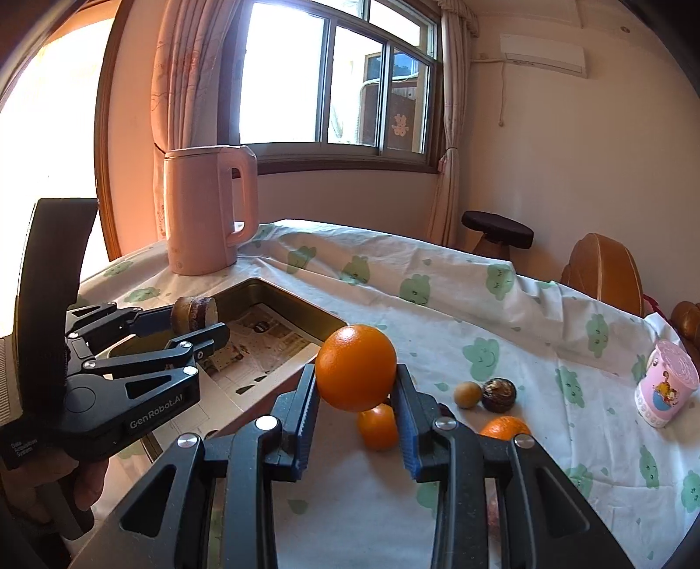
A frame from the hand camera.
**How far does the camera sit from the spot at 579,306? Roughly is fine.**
About 29 cm from the camera.

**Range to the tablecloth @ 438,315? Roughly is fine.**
33 cm or so.

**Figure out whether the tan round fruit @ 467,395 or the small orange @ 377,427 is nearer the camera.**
It looks like the small orange is nearer.

